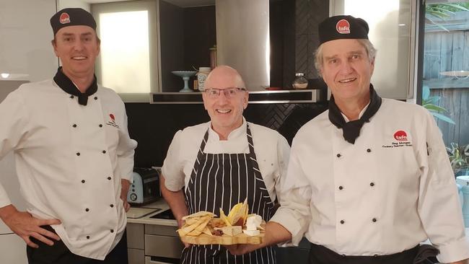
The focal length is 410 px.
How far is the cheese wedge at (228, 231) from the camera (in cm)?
133.7
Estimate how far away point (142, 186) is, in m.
2.84
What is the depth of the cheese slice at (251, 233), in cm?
134.5
